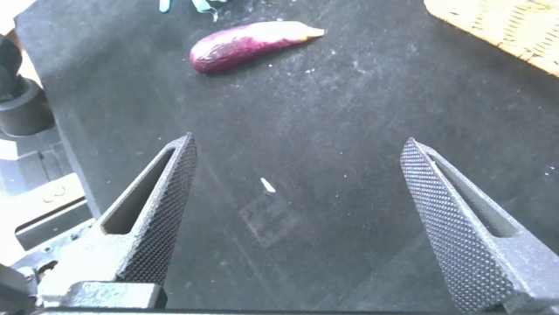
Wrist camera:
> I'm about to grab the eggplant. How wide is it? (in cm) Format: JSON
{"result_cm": 4.0}
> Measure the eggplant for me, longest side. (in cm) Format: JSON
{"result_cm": 15.0}
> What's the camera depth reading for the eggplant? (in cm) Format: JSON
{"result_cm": 35.0}
